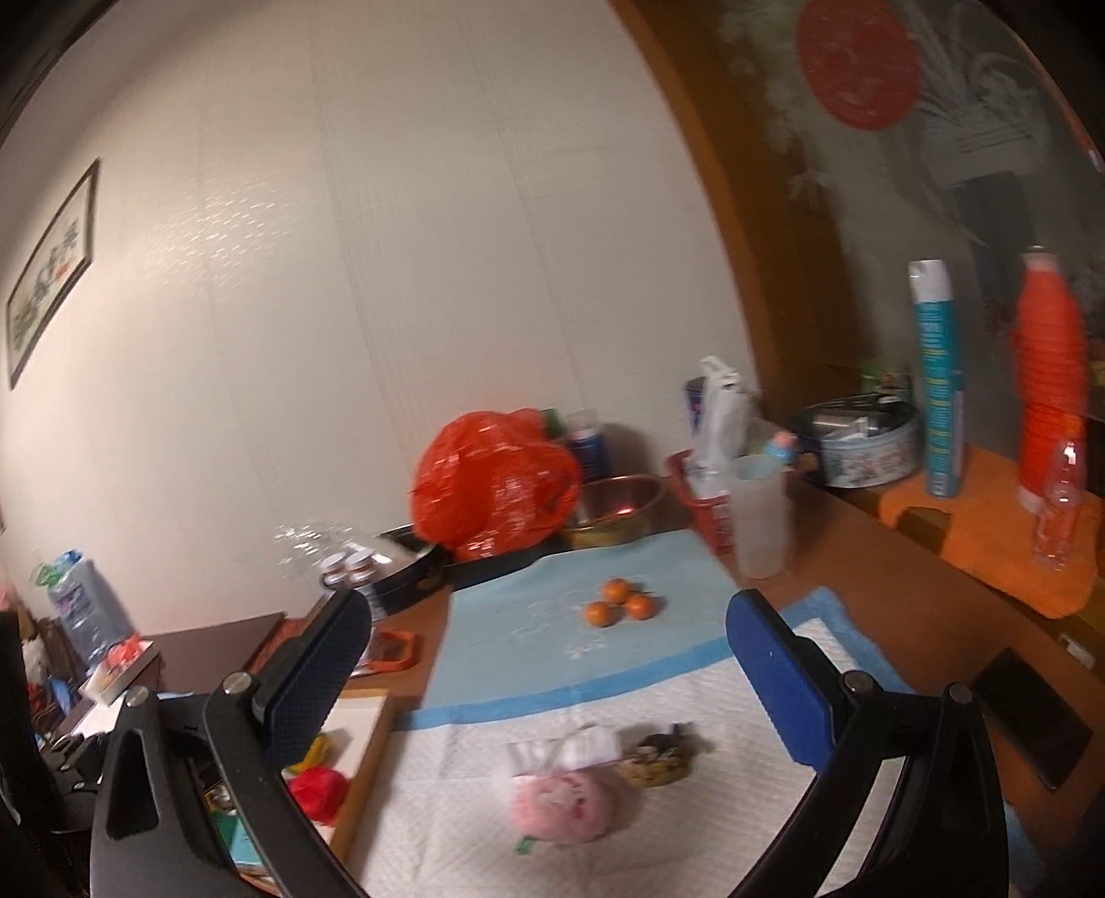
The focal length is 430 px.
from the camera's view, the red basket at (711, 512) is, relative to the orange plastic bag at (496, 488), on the right.
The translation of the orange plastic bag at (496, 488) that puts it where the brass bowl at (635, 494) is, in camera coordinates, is 229 millimeters to the right, 15 millimeters down and 73 millimeters forward.
